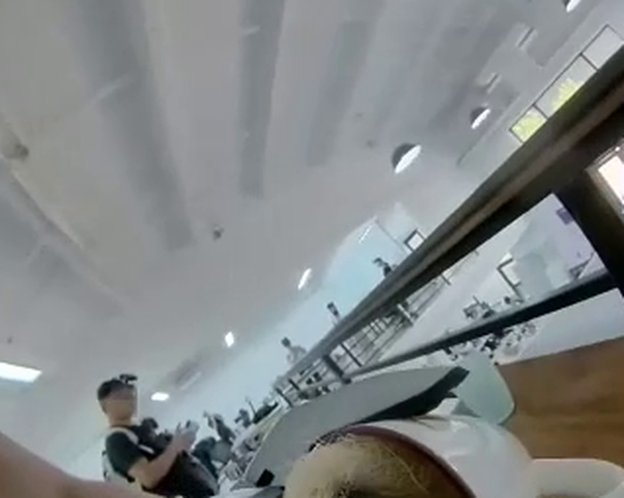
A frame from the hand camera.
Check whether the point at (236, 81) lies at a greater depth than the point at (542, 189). Yes.
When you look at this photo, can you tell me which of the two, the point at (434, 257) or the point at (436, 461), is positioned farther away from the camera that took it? The point at (434, 257).
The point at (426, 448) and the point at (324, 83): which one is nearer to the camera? The point at (426, 448).
